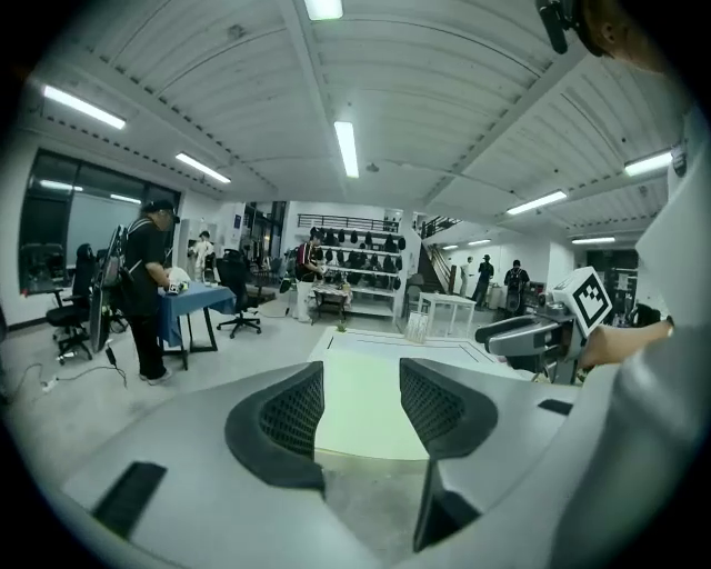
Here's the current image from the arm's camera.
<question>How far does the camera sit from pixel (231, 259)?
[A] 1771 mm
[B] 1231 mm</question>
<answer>A</answer>
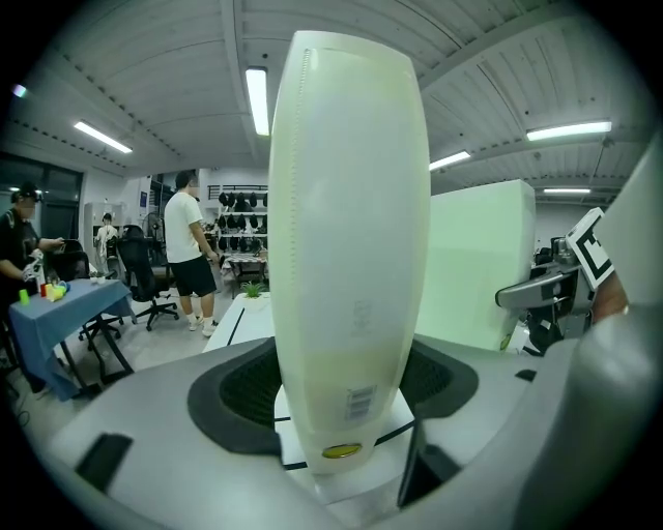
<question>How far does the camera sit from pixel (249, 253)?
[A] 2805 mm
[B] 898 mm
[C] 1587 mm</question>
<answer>A</answer>
